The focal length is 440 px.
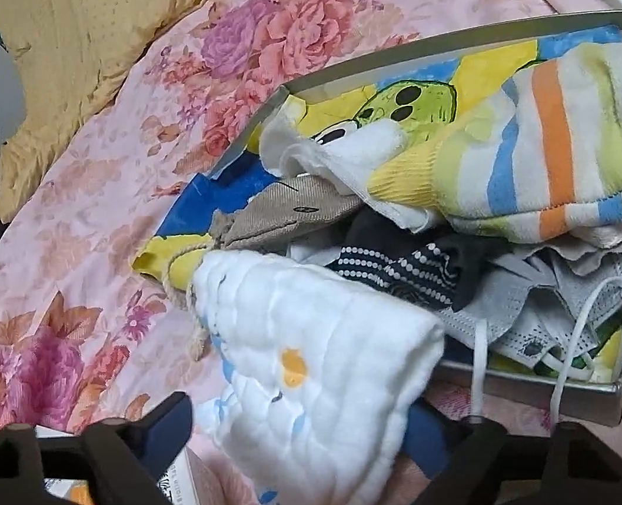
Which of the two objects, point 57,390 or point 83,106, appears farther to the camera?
point 83,106

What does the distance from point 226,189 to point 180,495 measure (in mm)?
282

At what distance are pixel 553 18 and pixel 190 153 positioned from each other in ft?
1.27

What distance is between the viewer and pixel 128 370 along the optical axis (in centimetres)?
30.8

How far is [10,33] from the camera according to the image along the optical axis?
32.70 inches

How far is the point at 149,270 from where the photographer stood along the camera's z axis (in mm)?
329

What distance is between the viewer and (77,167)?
22.71 inches

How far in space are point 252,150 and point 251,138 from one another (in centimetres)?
1.2

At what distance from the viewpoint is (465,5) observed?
36.9cm

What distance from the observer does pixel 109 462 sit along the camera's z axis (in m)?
0.07

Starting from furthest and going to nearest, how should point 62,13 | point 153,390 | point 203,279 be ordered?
point 62,13, point 153,390, point 203,279

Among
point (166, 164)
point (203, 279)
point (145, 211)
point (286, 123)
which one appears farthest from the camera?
point (166, 164)

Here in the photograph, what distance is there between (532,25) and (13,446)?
34.8 cm

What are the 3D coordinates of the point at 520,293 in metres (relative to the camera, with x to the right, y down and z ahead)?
(0.069, 0.012, 0.131)

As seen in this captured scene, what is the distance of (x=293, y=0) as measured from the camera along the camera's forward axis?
0.51 meters

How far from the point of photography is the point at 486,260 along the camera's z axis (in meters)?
0.15

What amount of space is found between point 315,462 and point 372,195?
0.11 metres

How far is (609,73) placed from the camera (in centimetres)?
11.1

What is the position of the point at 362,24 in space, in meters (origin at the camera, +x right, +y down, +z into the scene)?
(0.059, -0.255, 0.438)

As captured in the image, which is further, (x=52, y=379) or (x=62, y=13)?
(x=62, y=13)

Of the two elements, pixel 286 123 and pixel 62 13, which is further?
pixel 62 13

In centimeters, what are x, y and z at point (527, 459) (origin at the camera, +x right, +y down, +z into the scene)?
(4.5, 4.1, 7.4)

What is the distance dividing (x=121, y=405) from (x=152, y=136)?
1.266 ft
